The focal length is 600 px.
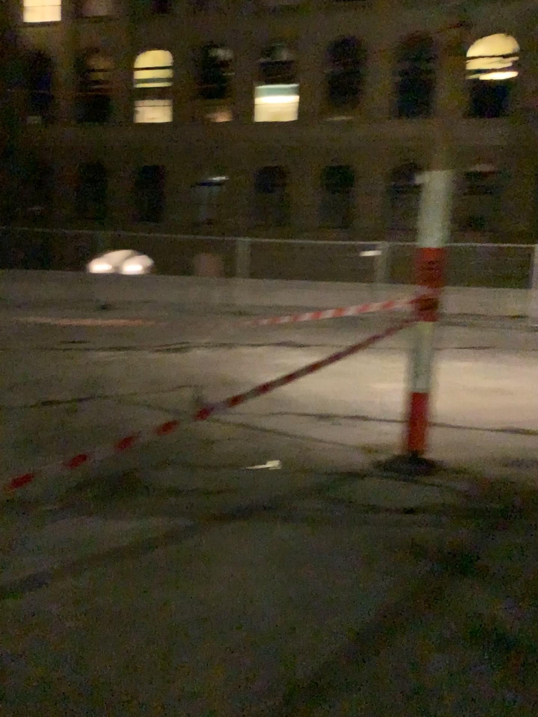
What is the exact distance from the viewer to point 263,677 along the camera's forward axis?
198 centimetres

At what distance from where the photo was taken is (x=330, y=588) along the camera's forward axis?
2.53m

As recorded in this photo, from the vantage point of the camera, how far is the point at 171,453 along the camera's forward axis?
166 inches

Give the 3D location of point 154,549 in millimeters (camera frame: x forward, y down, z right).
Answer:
(2855, 949, -544)

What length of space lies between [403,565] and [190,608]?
39.0 inches

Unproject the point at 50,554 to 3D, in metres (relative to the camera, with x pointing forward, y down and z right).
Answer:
(2.80, 0.96, -1.02)

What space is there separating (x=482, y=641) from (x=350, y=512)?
117 centimetres

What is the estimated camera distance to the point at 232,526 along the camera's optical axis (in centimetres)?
311

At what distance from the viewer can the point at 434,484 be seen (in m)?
3.74

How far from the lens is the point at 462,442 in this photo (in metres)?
4.61

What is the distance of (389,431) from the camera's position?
4.81m

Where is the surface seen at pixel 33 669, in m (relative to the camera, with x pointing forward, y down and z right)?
(2.01, 1.07, -0.79)

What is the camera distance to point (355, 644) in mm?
2158

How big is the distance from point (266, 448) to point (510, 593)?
2.15 metres

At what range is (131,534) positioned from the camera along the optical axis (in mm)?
2996

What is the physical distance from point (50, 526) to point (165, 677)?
1.36 metres

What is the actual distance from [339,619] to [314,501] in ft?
3.77
